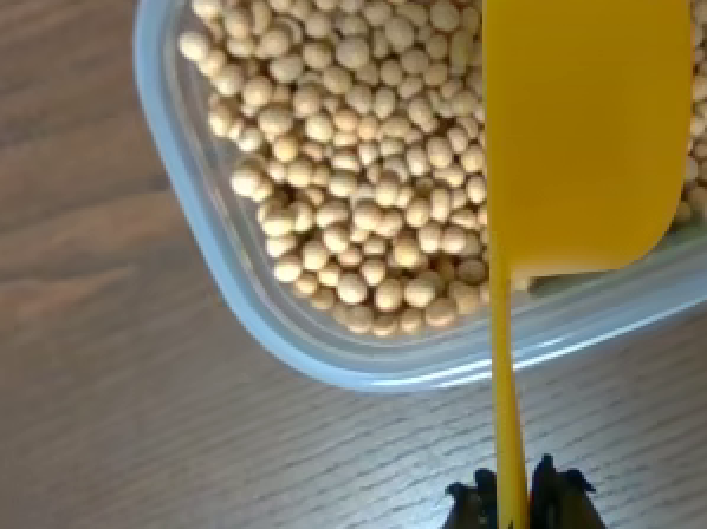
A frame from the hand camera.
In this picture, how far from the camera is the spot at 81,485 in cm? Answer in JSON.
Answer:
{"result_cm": 26.9}
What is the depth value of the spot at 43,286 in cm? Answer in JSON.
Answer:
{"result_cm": 26.4}
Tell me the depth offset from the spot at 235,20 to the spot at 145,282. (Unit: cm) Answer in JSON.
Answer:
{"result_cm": 8.0}
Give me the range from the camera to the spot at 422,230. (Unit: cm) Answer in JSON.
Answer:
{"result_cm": 18.1}
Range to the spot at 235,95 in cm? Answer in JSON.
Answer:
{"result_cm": 18.1}
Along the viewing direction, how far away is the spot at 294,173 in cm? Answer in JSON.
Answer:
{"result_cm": 18.2}
